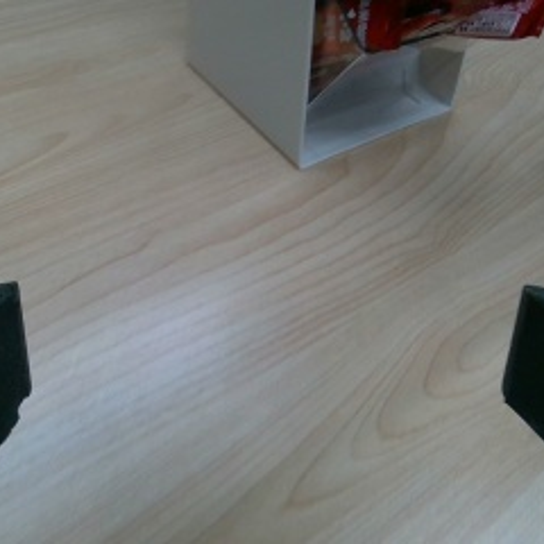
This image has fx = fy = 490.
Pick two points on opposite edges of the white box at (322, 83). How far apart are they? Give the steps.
True size ≈ 16.6 cm
Edge pixels: (209, 83), (456, 83)
Apparent size = 456 - 209 = 247 px
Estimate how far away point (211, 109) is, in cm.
30.9
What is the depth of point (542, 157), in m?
0.317
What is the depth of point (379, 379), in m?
0.206
